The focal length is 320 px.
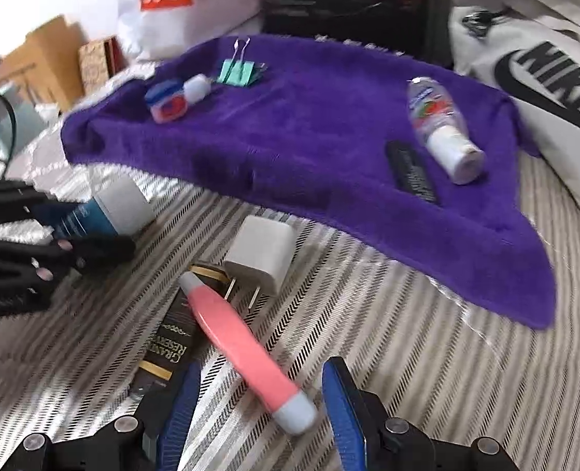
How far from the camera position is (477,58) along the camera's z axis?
24.5 cm

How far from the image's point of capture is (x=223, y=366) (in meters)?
0.134

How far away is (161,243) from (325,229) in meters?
0.098

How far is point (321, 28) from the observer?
0.337 meters

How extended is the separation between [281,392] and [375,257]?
3.47 inches

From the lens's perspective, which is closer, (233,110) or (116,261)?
(116,261)

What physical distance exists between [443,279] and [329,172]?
0.079 meters

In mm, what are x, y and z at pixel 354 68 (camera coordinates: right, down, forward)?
(67, -171, 289)

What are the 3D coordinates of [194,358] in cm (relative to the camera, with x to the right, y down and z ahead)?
(-4.5, 5.7, 13.6)

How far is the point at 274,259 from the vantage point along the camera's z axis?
0.142 meters

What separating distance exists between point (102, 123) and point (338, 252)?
8.56 inches

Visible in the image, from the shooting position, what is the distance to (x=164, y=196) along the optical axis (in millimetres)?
210

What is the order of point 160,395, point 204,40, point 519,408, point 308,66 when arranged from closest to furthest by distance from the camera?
point 160,395
point 519,408
point 308,66
point 204,40

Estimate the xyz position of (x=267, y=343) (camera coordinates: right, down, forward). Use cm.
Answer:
(-1.0, 4.9, 14.1)

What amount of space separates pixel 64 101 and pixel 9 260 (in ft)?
2.915

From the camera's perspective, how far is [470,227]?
0.130m

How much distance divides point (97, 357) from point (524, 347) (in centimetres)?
22.7

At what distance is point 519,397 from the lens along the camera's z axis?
0.112m

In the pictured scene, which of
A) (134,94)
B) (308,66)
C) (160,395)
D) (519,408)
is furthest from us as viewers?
(308,66)

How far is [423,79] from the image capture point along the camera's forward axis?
23.7 centimetres

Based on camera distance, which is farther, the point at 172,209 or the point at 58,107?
the point at 58,107

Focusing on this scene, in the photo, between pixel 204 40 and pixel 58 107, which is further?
pixel 58 107

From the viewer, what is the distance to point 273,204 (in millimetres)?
188
